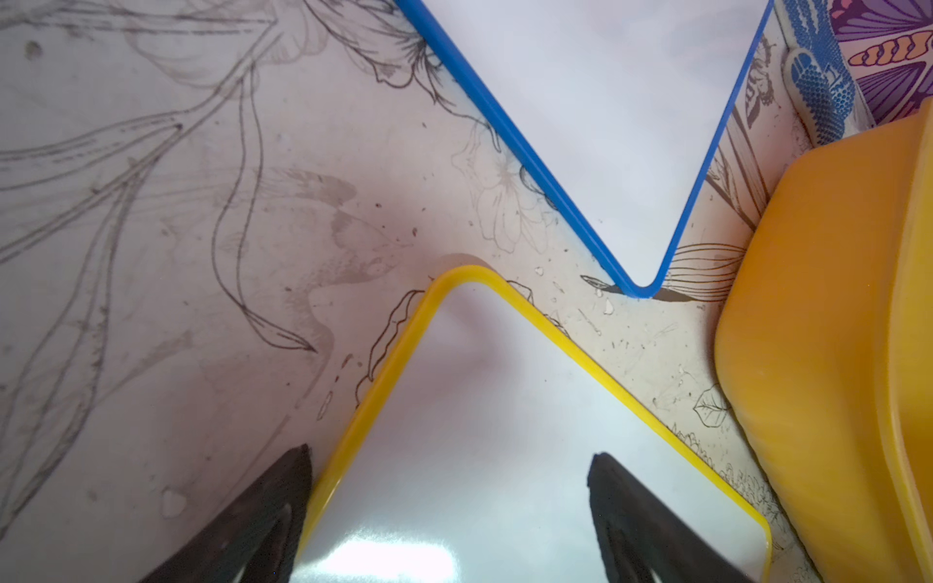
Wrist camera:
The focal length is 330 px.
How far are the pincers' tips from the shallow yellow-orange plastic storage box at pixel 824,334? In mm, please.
Roughly 180 mm.
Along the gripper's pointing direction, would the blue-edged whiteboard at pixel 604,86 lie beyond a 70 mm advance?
Yes.
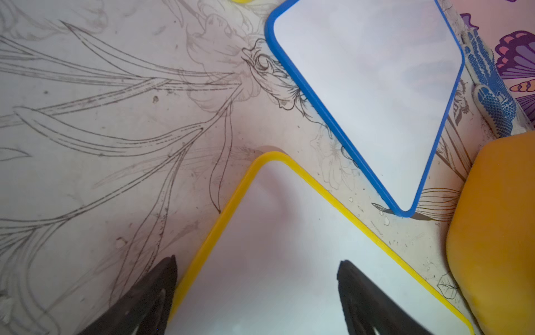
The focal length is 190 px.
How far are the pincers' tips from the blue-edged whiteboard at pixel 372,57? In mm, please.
Roughly 208 mm.
